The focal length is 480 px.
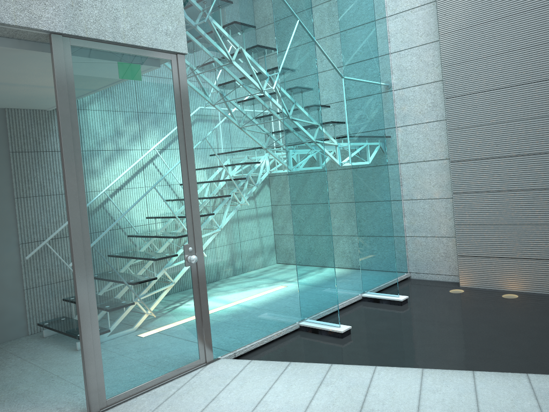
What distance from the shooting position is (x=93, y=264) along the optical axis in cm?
261

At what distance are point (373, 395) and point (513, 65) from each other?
10.6 ft

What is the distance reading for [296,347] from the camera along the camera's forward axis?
345cm

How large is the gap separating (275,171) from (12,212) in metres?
2.35

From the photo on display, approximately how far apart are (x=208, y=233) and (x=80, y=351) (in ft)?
4.80

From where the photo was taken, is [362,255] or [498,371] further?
[362,255]

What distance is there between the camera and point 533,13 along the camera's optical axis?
410 centimetres

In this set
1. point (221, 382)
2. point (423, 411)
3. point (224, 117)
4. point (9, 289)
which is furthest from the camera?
point (9, 289)

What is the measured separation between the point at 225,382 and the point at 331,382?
24.6 inches

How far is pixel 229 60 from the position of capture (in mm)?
3437

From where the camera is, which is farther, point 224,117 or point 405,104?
point 405,104

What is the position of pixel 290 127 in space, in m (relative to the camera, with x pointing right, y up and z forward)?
(0.13, 0.50, 3.79)

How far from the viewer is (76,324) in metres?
3.99

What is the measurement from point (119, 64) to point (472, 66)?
10.7 ft

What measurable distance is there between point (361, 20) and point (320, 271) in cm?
232

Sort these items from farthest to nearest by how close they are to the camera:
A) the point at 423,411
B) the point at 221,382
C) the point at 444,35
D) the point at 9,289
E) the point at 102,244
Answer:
the point at 444,35 → the point at 9,289 → the point at 221,382 → the point at 102,244 → the point at 423,411

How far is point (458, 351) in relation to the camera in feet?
10.2

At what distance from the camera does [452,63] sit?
15.1 ft

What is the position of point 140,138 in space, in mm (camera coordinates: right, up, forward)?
(-807, 310, 2867)

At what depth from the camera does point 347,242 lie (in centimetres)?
442

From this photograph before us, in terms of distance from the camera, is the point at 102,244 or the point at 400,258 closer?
the point at 102,244

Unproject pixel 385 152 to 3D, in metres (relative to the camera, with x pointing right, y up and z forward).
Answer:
(1.00, 0.33, 4.29)

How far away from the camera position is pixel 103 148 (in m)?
2.68
